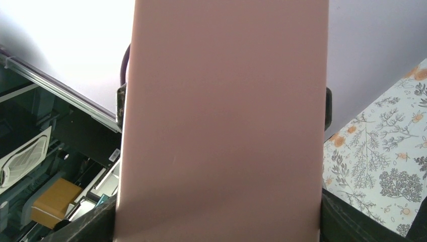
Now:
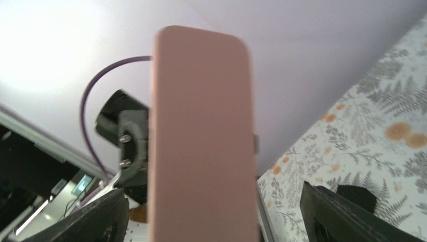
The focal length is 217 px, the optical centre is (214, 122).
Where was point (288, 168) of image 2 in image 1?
[355, 140]
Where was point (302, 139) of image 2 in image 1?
[376, 104]
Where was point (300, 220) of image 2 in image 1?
[372, 203]
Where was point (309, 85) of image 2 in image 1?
[390, 32]
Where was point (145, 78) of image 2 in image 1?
hidden
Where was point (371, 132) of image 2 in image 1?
out of view
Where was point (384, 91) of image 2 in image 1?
out of view
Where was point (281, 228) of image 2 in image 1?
hidden
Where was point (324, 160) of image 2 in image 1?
[411, 130]
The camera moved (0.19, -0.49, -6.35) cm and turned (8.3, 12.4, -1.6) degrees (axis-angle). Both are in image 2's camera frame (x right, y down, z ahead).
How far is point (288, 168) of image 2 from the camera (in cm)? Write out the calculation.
Match in image 1: (355, 140)
Lens distortion: small
Corrected for the turn = (355, 140) rotated by (-8.3, -12.4, 1.6) degrees = (297, 172)
Parallax in x = 297 - 288 = 9 px, too small to triangulate
Depth ≈ 59.0 cm
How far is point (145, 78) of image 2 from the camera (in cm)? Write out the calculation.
Match in image 1: hidden, so can't triangulate
Depth ≈ 62.2 cm
